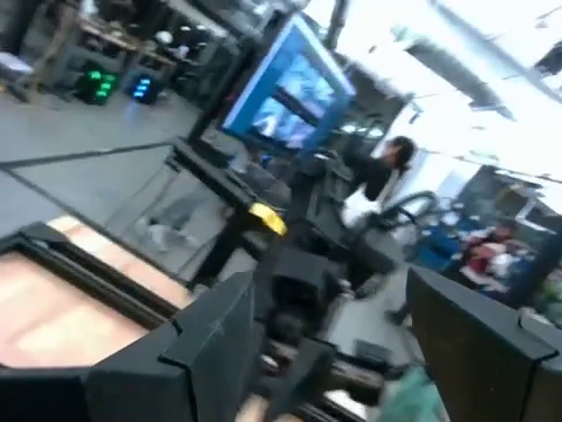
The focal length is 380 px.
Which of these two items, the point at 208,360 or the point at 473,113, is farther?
the point at 473,113

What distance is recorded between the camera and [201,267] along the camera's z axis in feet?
3.940

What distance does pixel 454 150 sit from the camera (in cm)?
447.9

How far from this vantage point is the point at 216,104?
4.175ft

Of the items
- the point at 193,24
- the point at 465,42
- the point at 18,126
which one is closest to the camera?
the point at 18,126

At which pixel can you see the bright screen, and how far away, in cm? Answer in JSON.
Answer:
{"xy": [287, 84], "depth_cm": 127.2}

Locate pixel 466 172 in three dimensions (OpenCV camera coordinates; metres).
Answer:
(2.206, -0.451, 4.427)

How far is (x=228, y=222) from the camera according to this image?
1172mm

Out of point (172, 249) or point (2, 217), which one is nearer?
point (2, 217)

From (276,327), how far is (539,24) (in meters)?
4.081

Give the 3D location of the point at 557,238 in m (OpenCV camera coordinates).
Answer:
(0.429, 0.043, 0.569)

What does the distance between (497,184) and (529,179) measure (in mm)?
328

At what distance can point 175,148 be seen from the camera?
126.5cm

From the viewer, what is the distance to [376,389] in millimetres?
318

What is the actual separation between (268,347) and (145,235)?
2545 millimetres

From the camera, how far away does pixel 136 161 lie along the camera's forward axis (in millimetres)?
3800

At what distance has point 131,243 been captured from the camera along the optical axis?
2506 mm

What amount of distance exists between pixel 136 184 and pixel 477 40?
355.8cm
